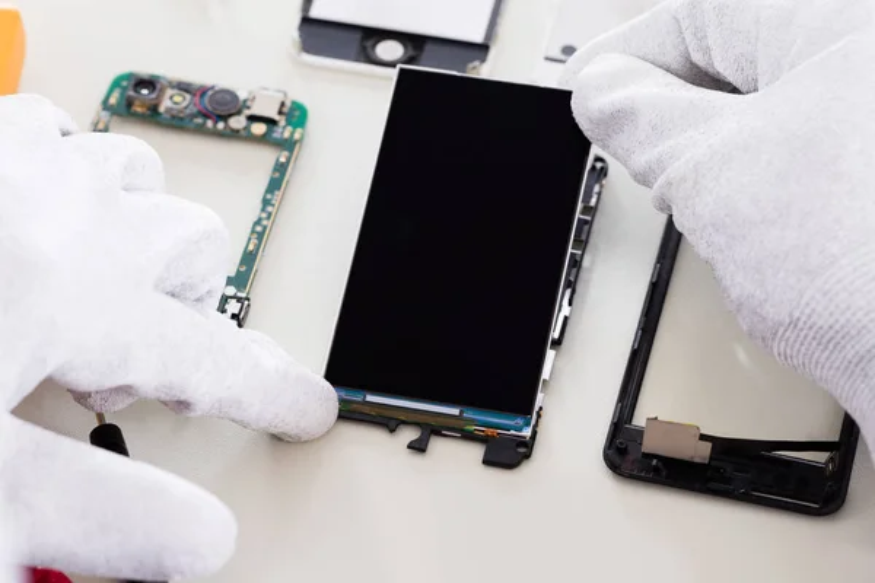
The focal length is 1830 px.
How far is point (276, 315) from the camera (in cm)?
54.7
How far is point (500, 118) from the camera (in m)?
0.54
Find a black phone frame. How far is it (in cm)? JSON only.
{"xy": [722, 465], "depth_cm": 51.1}
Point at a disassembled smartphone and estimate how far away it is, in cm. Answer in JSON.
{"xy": [465, 263], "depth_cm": 53.0}
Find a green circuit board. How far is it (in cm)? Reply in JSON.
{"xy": [220, 123], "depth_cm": 57.9}
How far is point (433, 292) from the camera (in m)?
0.53
